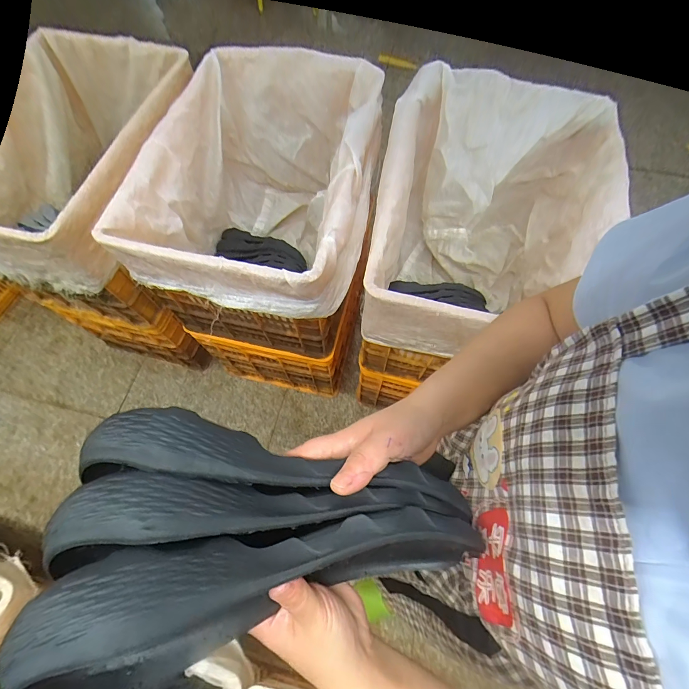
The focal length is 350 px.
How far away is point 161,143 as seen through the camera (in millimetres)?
798

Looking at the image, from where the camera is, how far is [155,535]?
0.573ft

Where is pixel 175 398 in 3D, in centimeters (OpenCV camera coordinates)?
(-70.0, 22.2, 145.3)

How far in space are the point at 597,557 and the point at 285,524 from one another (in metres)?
0.166

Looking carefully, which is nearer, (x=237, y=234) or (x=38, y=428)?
(x=237, y=234)

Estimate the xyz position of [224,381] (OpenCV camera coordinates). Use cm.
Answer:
(-50.1, 15.3, 146.3)

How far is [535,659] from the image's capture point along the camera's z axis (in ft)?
0.629

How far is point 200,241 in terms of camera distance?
3.203 ft

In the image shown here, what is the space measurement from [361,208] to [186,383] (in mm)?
1064

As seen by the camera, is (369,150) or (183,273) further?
(369,150)

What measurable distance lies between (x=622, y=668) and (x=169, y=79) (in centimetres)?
119.5

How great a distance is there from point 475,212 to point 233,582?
3.174ft

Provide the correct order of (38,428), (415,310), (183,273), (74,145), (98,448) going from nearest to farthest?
(98,448) → (415,310) → (183,273) → (74,145) → (38,428)

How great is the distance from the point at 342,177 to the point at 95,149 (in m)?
1.081

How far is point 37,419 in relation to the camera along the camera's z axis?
4.470 feet

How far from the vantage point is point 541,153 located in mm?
881

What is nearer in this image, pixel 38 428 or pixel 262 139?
pixel 262 139

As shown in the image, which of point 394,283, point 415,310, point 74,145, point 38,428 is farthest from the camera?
point 38,428

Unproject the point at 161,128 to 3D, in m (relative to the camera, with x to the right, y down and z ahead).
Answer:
(-0.423, -0.501, 0.811)

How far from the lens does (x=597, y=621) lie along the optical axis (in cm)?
16.1

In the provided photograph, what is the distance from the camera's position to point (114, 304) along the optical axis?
96.6 cm

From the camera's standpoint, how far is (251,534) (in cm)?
20.5

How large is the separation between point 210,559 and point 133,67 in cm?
138.9
